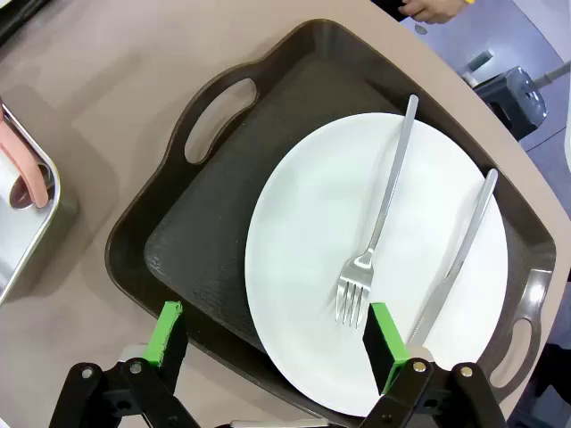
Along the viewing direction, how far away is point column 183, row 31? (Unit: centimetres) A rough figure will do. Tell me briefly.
Roughly 25 cm from the viewpoint.

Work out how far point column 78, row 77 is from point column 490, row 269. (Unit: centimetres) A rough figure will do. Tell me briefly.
Roughly 42 cm.

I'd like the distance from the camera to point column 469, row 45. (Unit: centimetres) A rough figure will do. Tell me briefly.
Somewhere near 132 cm.

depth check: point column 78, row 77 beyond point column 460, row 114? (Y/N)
N

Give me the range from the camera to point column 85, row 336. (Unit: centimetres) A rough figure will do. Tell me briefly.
It's 21 cm away.

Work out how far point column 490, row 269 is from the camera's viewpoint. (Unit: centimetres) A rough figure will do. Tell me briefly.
Maybe 27 cm.

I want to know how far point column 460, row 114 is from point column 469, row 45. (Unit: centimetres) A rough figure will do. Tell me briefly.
Approximately 151 cm.

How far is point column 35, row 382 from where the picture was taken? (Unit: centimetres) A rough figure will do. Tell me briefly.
19 cm or so.

